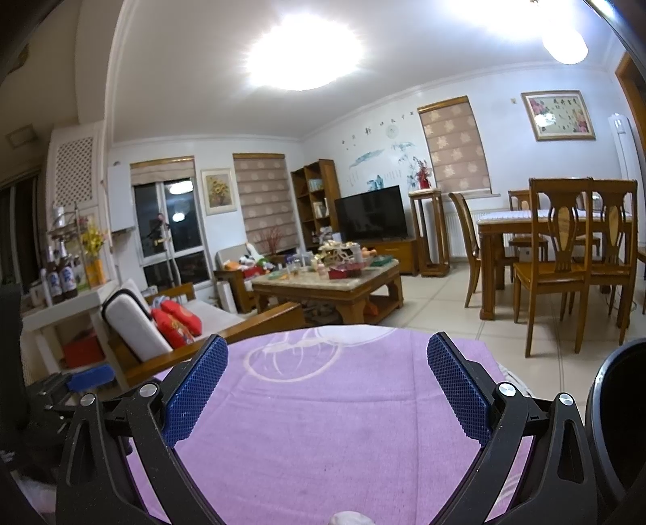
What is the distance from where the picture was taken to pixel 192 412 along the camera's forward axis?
2.85 inches

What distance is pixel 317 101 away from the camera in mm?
3335

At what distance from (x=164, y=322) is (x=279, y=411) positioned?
1085 millimetres

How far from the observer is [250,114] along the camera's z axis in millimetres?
3276

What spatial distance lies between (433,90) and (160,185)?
4.43 m

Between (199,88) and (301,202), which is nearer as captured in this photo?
(199,88)

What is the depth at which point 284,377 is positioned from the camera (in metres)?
0.34

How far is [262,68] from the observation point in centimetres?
200.9

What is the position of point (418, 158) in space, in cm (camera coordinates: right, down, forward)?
(144.9, -174.4, 337.5)

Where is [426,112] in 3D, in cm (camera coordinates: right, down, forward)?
(155.7, -245.6, 303.5)

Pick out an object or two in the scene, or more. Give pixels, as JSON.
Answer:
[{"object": "black bin", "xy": [618, 420]}]

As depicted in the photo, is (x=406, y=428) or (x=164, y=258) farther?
(x=164, y=258)

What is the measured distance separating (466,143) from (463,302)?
232.7 cm

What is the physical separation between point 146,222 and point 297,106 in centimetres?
295.6

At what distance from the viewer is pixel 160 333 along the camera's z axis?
3.319 ft

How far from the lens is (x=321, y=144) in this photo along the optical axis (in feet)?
14.85

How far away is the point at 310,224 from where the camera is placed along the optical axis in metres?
4.85

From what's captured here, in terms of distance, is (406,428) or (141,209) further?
(141,209)
